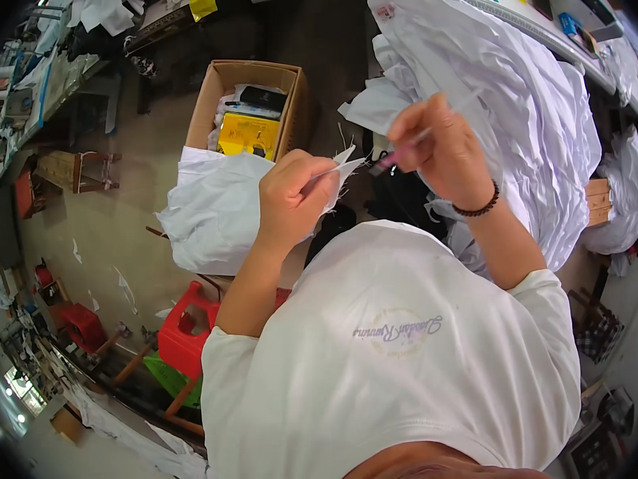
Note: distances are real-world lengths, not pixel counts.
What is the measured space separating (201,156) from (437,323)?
70.9 cm

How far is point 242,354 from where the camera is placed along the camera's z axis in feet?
0.85

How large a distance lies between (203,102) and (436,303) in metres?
0.77

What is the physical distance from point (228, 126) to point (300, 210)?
22.71 inches

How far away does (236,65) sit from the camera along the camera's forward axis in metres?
0.55

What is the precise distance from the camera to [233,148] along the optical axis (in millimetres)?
663

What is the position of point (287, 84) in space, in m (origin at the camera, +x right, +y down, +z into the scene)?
(-0.090, -0.430, 0.580)

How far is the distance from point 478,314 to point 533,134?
360 millimetres

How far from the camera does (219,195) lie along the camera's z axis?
1.872ft

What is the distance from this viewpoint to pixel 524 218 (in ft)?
1.32

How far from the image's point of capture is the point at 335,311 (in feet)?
0.70

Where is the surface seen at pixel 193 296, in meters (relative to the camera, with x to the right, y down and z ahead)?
(-0.767, 0.347, 1.336)

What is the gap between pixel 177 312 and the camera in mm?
1271

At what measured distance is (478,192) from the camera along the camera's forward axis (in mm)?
176

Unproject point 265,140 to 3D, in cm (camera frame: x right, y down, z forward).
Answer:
(-15.2, -28.2, 64.8)

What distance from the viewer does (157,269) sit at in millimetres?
1707
